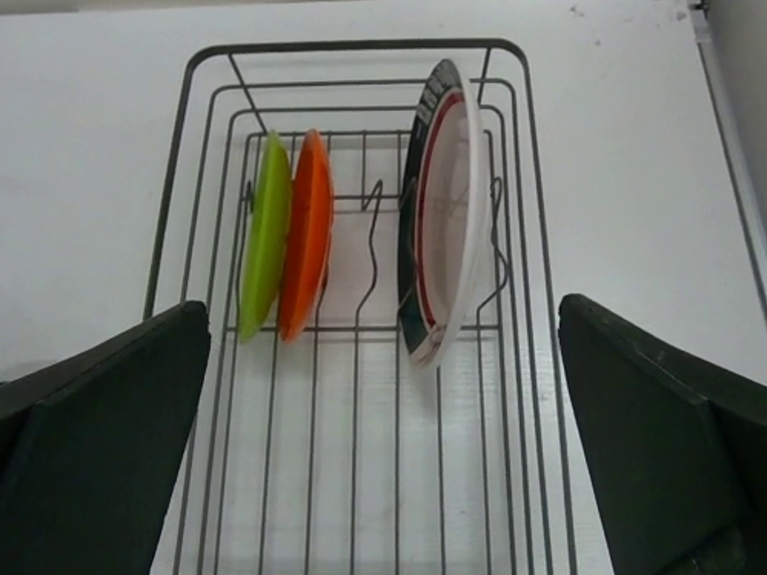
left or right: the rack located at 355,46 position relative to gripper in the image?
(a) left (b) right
(a) left

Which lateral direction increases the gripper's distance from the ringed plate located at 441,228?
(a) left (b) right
(a) left

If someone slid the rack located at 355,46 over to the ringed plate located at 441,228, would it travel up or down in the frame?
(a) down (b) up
(a) down

